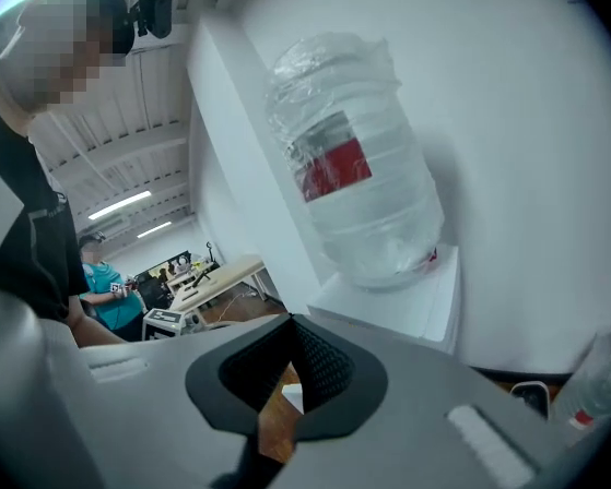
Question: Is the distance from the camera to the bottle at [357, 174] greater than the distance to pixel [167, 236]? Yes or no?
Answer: No.

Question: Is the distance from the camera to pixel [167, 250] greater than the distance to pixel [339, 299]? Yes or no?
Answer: Yes.

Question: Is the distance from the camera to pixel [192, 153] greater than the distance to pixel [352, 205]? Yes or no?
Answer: Yes.

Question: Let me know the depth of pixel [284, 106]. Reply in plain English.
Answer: It's 20.3cm away.

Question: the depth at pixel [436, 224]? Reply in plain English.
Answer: Approximately 23.1cm.

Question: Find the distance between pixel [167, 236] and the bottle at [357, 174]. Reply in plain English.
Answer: About 554.6cm apart.

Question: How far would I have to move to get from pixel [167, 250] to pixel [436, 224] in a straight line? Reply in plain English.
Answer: 560.6cm or so.

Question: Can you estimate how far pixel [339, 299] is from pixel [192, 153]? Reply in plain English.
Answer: roughly 293.0cm

